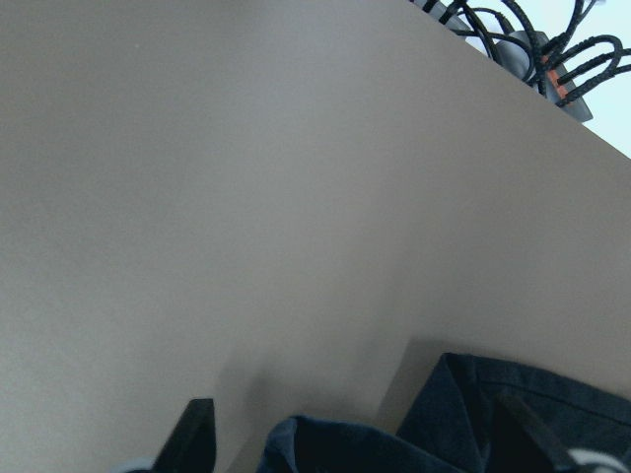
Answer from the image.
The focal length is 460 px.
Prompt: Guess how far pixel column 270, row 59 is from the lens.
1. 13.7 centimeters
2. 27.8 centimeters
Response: 2

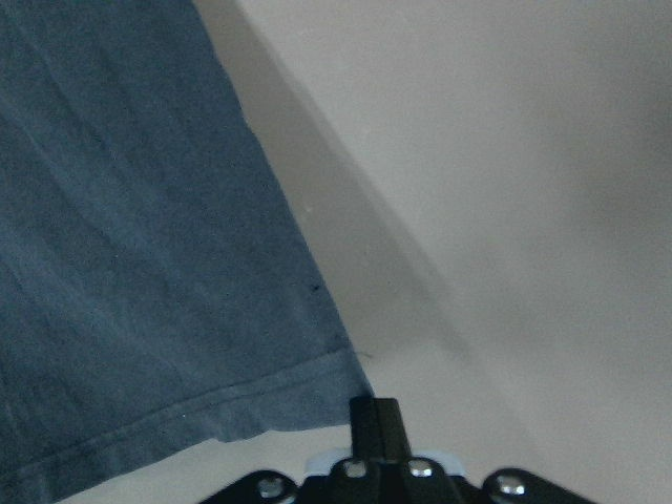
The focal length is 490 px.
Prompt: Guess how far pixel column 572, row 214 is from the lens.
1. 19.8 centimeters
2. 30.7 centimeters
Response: 1

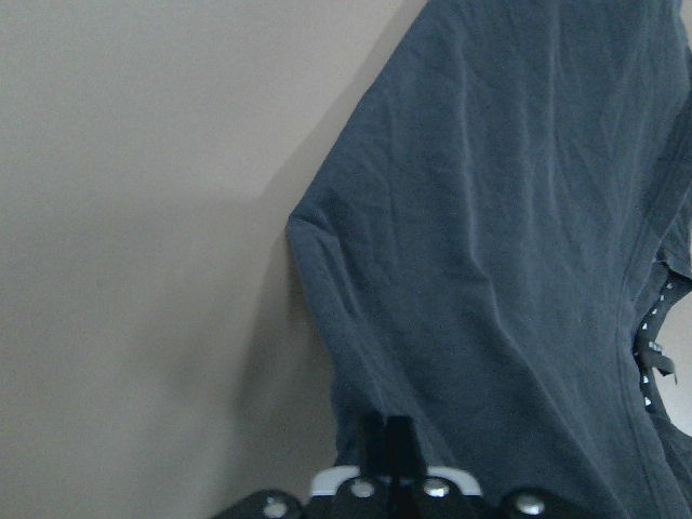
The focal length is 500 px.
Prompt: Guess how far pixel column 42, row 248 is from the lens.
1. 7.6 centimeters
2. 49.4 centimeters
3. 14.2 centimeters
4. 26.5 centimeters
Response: 3

